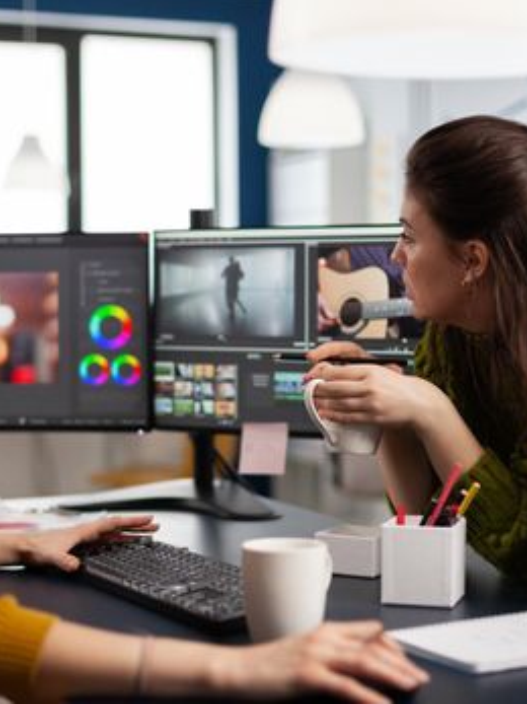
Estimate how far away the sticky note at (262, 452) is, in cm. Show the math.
Endpoints: (262, 423), (262, 475)
Actual size: about 8.5 cm
Size in pixels = 475 - 423 = 52 px
Focal length: about 1370 px
Distance from the camera = focal length * actual size / size in pixels = 1370 * 8.5 / 52 = 223.9 cm
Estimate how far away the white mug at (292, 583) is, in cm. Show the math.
Endpoints: (284, 537), (284, 637)
Actual size: about 9.3 cm
Size in pixels = 637 - 537 = 100 px
Distance from the camera = focal length * actual size / size in pixels = 1370 * 9.3 / 100 = 127.4 cm
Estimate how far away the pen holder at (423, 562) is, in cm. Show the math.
Endpoints: (420, 516), (420, 606)
Actual size: about 9.4 cm
Size in pixels = 606 - 516 = 90 px
Distance from the camera = focal length * actual size / size in pixels = 1370 * 9.4 / 90 = 143.1 cm
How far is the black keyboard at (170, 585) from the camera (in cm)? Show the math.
Endpoints: (76, 551), (245, 611)
Actual size: about 20.2 cm
Size in pixels = sqrt((245 - 76)^2 + (611 - 551)^2) = 179 px
Distance from the camera = focal length * actual size / size in pixels = 1370 * 20.2 / 179 = 154.6 cm
